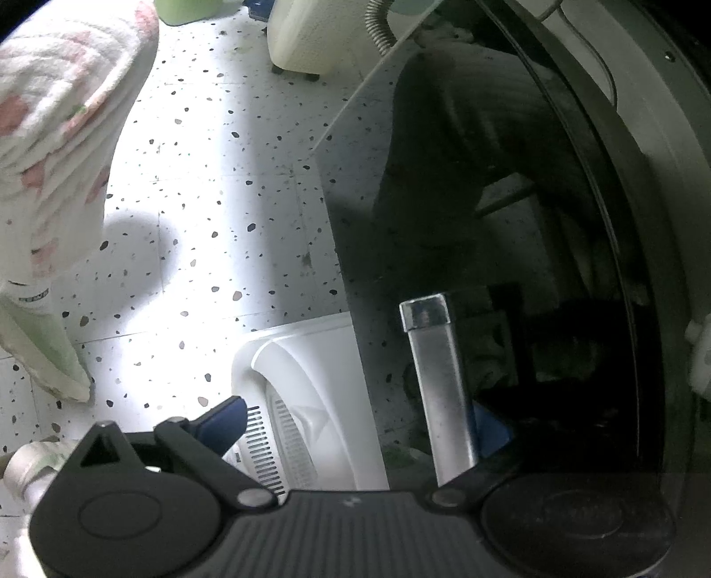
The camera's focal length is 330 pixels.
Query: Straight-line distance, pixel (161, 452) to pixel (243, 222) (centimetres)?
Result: Between pixel (161, 452) and pixel (243, 222), the distance is 62.2 centimetres.
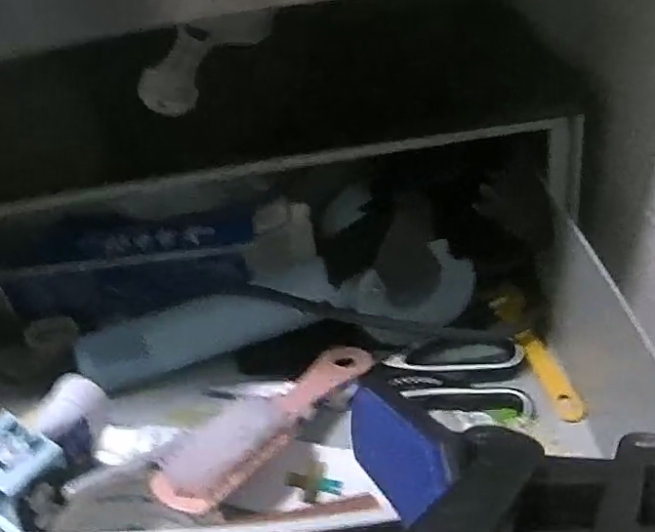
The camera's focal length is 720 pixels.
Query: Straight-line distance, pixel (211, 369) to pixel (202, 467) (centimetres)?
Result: Between pixel (211, 369) and pixel (202, 467), the distance is 12.5 centimetres.
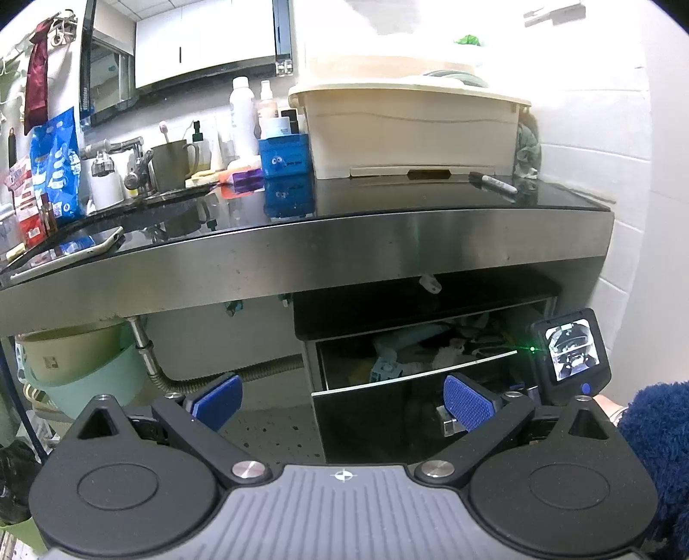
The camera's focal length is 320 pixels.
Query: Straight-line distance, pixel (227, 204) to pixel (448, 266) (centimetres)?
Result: Between pixel (227, 204) and pixel (448, 266), the distance is 28.8 centimetres.
